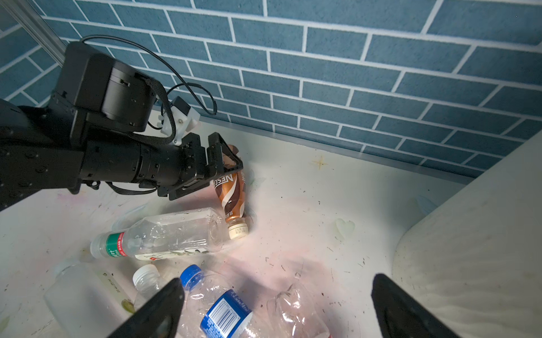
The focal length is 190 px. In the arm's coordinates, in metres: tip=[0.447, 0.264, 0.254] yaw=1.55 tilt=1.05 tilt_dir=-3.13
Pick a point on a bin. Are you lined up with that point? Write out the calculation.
Bin: pixel (469, 248)
Spot straight below the gripper: (281, 303)
Gap right in the image ≈ 0.182 m
Gap up in the image ≈ 0.037 m
Image right, in the arm's axes = (cos(yaw), sin(yaw)) = (cos(1.55), sin(1.55)) = (0.021, 1.000)
Image up, in the arm's axes = (-sin(yaw), cos(yaw)) = (-1.000, 0.021)
Move = gap right × image right + gap up × image up = 0.182 × (0.021, 1.000) + 0.037 × (-1.000, 0.021) = (-0.033, 0.183) m
New position = tip + move = (0.447, 0.264) + (-0.033, 0.183) = (0.414, 0.447) m
Length of the move = √((-0.033)² + 0.183²) = 0.186 m
Lined up (within 0.02 m)? 0.186 ≥ 0.02, so no
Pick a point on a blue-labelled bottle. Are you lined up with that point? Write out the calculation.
Blue-labelled bottle: pixel (225, 310)
Spot straight below the gripper: (281, 303)
Gap right in the image ≈ -0.072 m
Gap up in the image ≈ -0.008 m
Image right, in the arm's axes = (cos(yaw), sin(yaw)) = (cos(1.55), sin(1.55)) = (0.021, 1.000)
Image up, in the arm's axes = (-sin(yaw), cos(yaw)) = (-1.000, 0.021)
Move = gap right × image right + gap up × image up = -0.072 × (0.021, 1.000) + (-0.008) × (-1.000, 0.021) = (0.006, -0.072) m
New position = tip + move = (0.447, 0.264) + (0.006, -0.072) = (0.453, 0.192) m
Length of the move = √(0.006² + (-0.072)²) = 0.072 m
Lined up (within 0.02 m)? 0.072 ≥ 0.02, so no
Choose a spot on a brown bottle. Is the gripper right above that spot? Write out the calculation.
Brown bottle: pixel (231, 190)
Spot straight below the gripper: (281, 303)
Gap right in the image ≈ -0.083 m
Gap up in the image ≈ 0.157 m
Image right, in the arm's axes = (cos(yaw), sin(yaw)) = (cos(1.55), sin(1.55)) = (0.021, 1.000)
Image up, in the arm's axes = (-sin(yaw), cos(yaw)) = (-1.000, 0.021)
Move = gap right × image right + gap up × image up = -0.083 × (0.021, 1.000) + 0.157 × (-1.000, 0.021) = (-0.159, -0.080) m
New position = tip + move = (0.447, 0.264) + (-0.159, -0.080) = (0.288, 0.184) m
Length of the move = √((-0.159)² + (-0.080)²) = 0.178 m
Lined up (within 0.02 m)? 0.178 ≥ 0.02, so no
